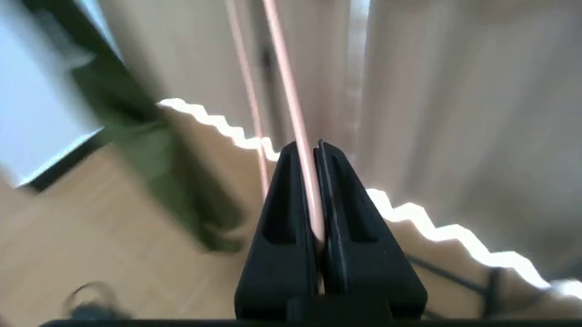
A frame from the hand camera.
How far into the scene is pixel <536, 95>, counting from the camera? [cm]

About 64.6 centimetres from the camera.

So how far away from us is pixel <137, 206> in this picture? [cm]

140.2 centimetres, roughly.

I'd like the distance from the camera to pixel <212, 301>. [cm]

It's 112.3 centimetres away.

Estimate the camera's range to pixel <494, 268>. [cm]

That's 97.7 centimetres.

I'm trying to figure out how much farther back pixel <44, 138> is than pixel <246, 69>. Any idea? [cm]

Pixel <44, 138> is 51.0 centimetres farther back.

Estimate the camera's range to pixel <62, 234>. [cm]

Close to 140.0 centimetres.

